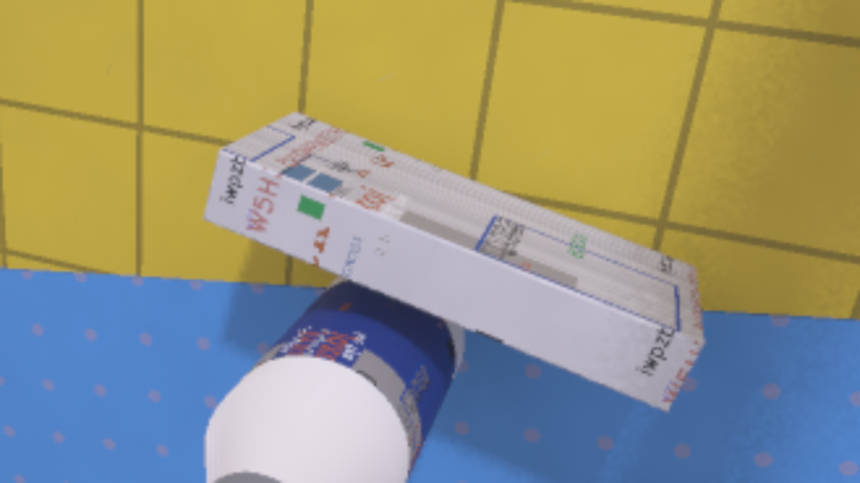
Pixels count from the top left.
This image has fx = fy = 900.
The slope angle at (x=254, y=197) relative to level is 0 degrees.
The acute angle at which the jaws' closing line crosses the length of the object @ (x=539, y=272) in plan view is 16 degrees.
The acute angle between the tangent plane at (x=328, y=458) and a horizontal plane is 62 degrees.
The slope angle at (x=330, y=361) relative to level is 90 degrees.
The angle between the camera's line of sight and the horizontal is 68 degrees.
